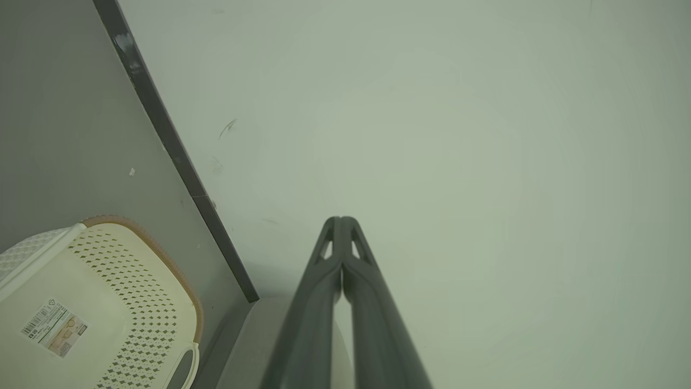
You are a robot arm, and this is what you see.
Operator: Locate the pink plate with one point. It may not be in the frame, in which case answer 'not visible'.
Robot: not visible
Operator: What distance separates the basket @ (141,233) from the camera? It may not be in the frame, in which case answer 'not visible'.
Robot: about 39.2 centimeters
